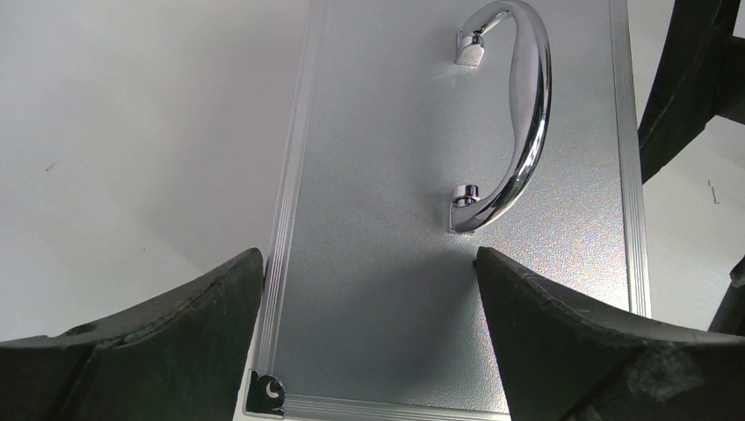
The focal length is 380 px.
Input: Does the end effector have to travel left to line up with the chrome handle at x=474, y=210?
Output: No
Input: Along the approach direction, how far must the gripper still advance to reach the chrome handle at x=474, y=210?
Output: 9 millimeters
